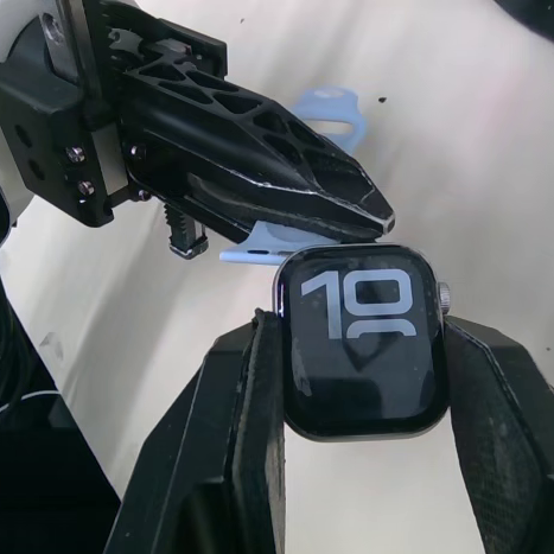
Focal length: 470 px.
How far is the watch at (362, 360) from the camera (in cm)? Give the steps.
True size ≈ 3.9 cm
Edge pixels: (353, 244), (369, 437)
Size in pixels = √((369 - 353)² + (437 - 244)²) = 194 px
Distance = focal length × true size / size in pixels = 470 × 3.9 / 194 = 9.4 cm
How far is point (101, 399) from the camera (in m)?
0.29
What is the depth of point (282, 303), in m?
0.10
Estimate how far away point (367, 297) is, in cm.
9.5
